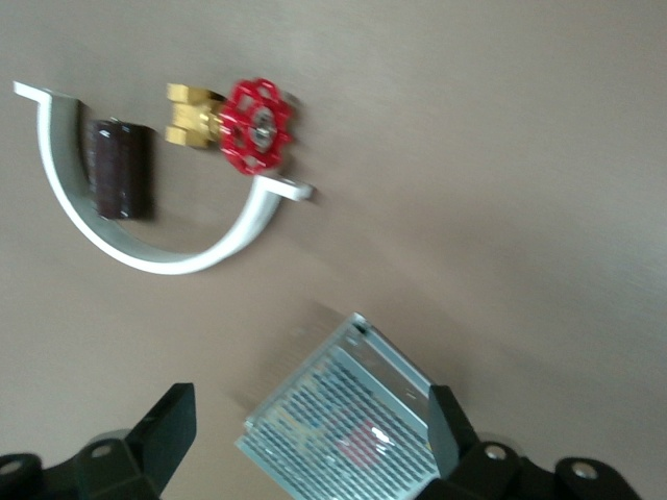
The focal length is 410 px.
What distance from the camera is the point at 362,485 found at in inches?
9.98

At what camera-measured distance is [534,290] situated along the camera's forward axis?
23.5 centimetres

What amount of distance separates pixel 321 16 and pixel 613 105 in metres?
0.161

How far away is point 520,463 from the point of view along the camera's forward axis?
0.102 metres

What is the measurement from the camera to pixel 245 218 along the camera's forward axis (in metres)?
0.240

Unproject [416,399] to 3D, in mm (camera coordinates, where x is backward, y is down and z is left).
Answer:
(-244, 88, -48)

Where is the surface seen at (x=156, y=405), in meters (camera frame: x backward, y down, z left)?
(-0.130, 0.049, 0.059)

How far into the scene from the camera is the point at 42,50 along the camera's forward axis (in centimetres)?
27.0

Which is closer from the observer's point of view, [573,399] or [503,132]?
[503,132]

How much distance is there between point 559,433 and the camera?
25.4cm

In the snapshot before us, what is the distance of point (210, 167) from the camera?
10.39 inches

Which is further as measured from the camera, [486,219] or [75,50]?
[75,50]

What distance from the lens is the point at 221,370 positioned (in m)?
0.303

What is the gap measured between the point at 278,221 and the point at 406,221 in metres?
0.082

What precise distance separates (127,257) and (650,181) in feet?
1.021

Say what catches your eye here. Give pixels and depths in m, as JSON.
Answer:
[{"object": "white curved bracket", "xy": [157, 251], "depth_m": 0.285}, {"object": "dark cylindrical capacitor", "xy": [121, 168], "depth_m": 0.255}, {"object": "red-handled brass valve", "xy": [245, 124], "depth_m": 0.206}]

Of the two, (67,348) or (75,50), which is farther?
(67,348)

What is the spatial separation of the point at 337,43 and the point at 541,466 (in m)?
0.293
